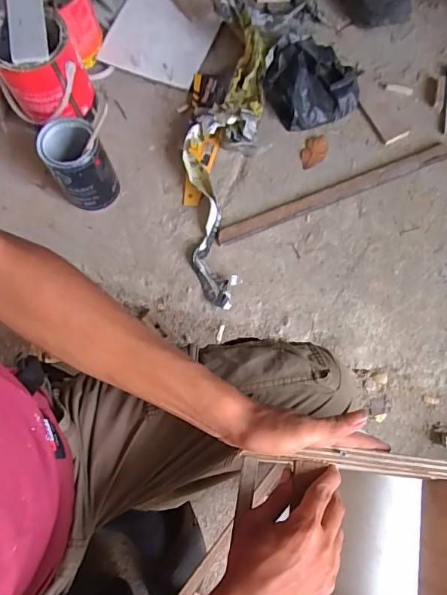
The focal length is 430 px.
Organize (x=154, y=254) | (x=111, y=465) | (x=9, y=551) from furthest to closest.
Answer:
(x=154, y=254), (x=111, y=465), (x=9, y=551)

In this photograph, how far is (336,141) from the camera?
38.90 inches

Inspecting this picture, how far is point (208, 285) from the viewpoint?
87.0cm

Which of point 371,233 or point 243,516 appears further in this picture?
point 371,233

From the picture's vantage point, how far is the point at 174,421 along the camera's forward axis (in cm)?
48.1

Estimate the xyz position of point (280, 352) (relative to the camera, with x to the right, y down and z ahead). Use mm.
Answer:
(70, 68, 506)

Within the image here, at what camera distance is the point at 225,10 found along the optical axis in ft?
3.497

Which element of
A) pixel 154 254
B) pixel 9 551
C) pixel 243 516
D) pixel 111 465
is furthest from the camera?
pixel 154 254

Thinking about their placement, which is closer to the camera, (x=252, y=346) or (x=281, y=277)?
(x=252, y=346)

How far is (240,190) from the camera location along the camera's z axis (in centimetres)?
94.1

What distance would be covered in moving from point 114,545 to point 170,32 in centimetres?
110.1

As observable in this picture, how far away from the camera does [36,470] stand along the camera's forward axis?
0.353 m

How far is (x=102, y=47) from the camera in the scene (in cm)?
110.7

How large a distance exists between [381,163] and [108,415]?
766 millimetres

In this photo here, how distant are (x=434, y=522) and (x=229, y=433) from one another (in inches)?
10.14

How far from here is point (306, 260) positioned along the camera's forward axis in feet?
2.886

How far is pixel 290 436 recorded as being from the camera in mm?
338

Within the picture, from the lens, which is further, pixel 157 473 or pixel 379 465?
pixel 157 473

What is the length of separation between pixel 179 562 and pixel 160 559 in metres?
0.033

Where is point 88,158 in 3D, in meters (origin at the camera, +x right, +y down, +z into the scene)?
(-0.232, -0.231, 0.861)

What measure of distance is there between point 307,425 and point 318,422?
0.035 feet

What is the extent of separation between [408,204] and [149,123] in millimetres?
570

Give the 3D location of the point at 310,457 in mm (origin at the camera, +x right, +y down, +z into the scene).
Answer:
(83, 153, 379)
